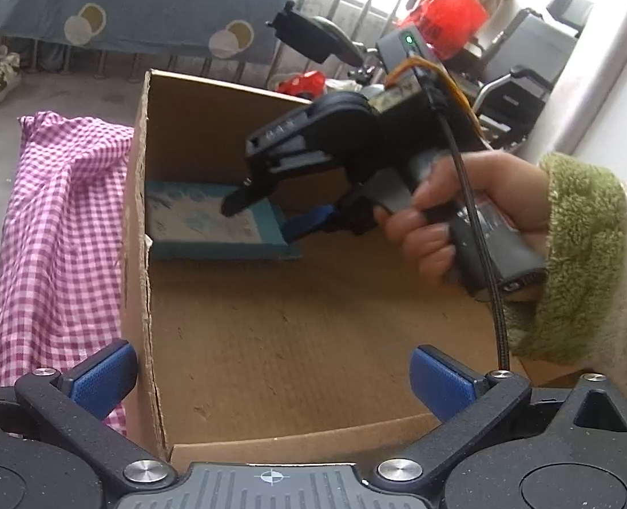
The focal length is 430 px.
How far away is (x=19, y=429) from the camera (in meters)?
0.075

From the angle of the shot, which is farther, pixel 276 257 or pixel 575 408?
pixel 276 257

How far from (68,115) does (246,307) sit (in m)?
1.247

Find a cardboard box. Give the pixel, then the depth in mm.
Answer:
(301, 327), 307 mm

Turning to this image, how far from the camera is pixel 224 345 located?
26.9 cm

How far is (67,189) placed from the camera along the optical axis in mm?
269

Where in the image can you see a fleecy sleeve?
(616, 270)

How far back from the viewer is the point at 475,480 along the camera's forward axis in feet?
0.190

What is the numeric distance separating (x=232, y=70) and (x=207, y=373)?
5.338 feet

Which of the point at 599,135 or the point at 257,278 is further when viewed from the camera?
the point at 599,135

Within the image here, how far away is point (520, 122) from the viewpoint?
116.7 centimetres

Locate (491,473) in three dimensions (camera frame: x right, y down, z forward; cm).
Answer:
(3.0, 3.5, 5.9)

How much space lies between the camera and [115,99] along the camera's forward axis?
53.12 inches

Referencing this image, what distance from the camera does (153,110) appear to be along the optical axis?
0.295 meters

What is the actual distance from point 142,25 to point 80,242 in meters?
1.410

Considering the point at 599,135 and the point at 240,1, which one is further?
the point at 240,1

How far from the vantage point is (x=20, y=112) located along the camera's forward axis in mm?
1087

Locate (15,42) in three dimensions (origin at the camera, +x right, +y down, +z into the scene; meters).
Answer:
(-1.092, -0.796, 1.165)

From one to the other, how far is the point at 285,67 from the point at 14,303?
5.532 feet

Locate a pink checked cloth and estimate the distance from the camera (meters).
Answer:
(61, 242), 0.261 meters
